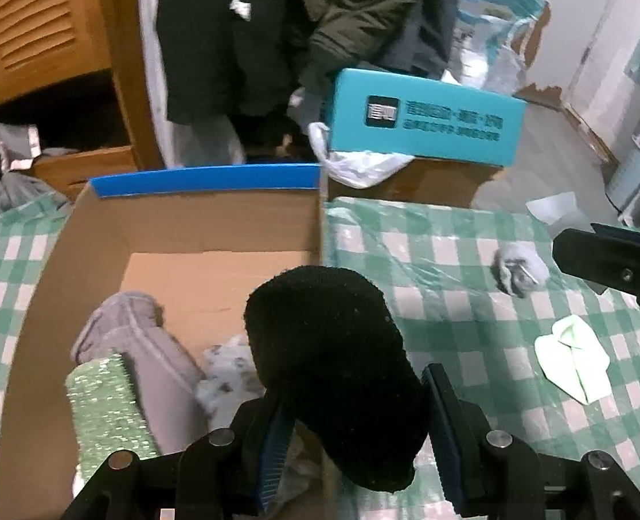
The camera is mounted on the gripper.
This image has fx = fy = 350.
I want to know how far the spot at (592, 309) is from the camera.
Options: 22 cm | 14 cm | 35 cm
35 cm

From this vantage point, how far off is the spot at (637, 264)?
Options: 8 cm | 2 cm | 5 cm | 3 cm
8 cm

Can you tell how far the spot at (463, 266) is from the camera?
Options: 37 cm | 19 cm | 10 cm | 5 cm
37 cm

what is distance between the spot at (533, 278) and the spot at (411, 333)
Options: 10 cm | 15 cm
15 cm

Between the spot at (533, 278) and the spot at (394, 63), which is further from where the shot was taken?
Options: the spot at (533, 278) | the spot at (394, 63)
the spot at (394, 63)

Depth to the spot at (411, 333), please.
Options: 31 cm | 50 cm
31 cm

